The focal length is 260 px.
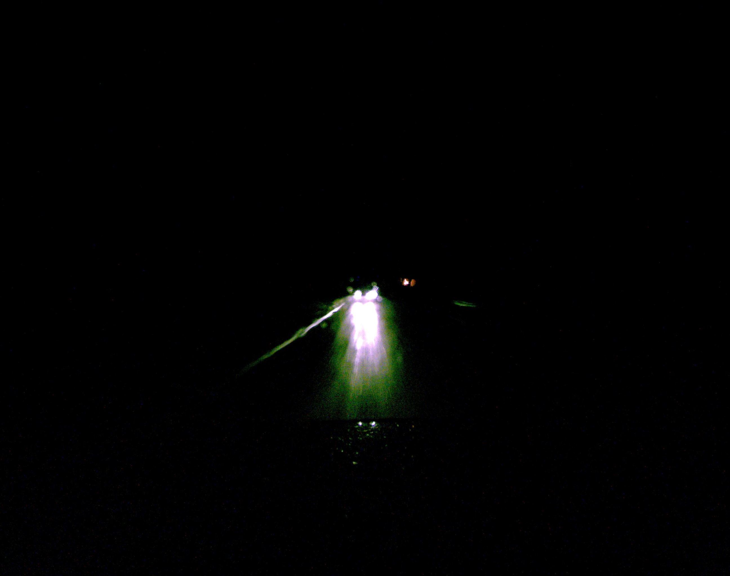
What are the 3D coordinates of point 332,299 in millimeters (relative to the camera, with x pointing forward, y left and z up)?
(29888, 3968, -988)

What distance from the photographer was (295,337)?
28.3 feet

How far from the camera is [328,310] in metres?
16.7

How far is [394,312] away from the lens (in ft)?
56.9

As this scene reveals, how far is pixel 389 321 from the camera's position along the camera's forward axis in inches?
504

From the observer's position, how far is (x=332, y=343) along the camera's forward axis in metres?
7.93

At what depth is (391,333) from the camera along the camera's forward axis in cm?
953

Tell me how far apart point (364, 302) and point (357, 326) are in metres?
16.9

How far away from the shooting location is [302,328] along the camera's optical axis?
396 inches

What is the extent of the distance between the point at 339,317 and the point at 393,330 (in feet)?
18.0

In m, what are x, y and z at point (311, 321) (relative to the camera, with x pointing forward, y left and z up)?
(12.04, 2.56, -1.42)

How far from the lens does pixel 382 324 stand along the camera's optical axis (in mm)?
11640

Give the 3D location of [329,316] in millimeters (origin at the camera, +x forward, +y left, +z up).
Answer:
(15601, 2232, -1550)

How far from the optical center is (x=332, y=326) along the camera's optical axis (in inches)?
458
